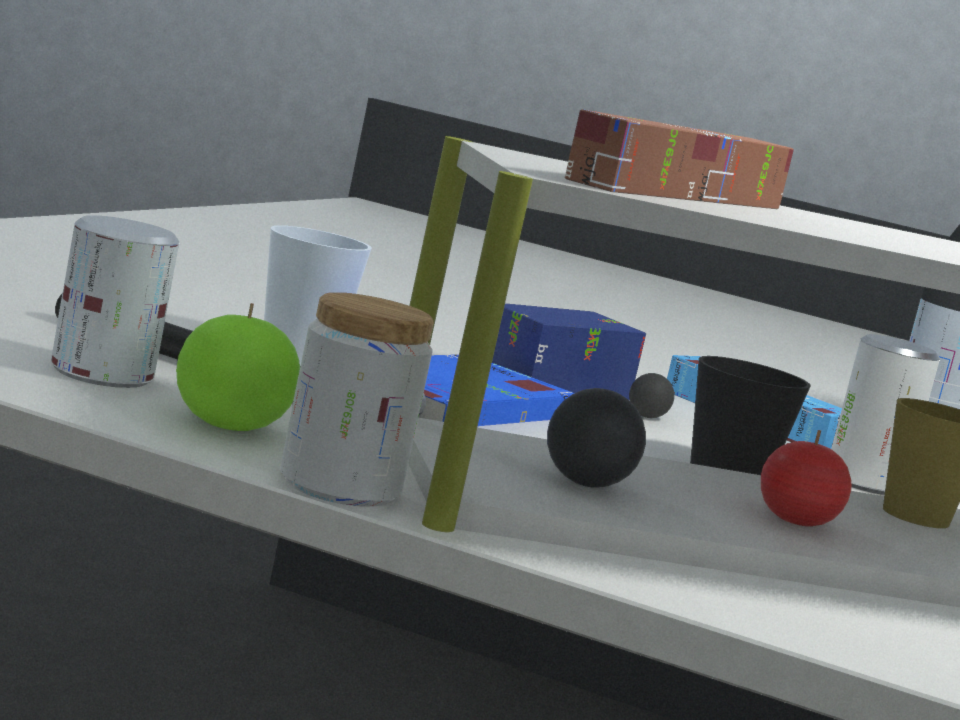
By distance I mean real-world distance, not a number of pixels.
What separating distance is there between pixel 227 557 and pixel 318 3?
4.522ft

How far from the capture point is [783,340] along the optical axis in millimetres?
2171

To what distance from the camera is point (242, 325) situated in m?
1.15

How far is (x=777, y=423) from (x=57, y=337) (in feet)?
1.78

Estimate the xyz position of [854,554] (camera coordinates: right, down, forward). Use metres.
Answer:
(0.248, 0.129, 1.141)

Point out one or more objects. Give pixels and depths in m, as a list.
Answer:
- box [676,161]: 1.095 m

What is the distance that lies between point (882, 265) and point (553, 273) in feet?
4.12

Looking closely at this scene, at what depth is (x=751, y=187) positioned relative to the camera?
1.18 m

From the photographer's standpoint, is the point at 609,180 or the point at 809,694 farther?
the point at 609,180

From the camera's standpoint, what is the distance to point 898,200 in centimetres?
363.4

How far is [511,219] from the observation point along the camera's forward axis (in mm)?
1014

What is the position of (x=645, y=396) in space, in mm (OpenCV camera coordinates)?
(144, 32, 1498)

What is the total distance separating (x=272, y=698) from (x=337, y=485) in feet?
4.55

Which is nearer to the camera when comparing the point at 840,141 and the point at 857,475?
the point at 857,475

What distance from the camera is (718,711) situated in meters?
2.59

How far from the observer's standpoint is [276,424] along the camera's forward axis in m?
1.22

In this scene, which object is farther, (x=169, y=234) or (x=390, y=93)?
(x=390, y=93)

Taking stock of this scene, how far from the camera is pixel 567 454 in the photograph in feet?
3.73
